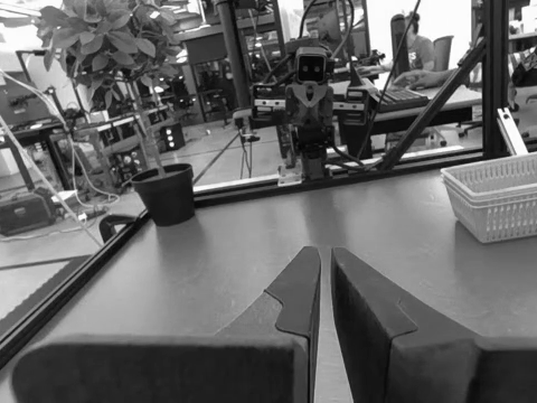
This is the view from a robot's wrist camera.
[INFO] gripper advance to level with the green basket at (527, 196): 11.8in
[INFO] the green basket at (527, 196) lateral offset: right: 10.5in
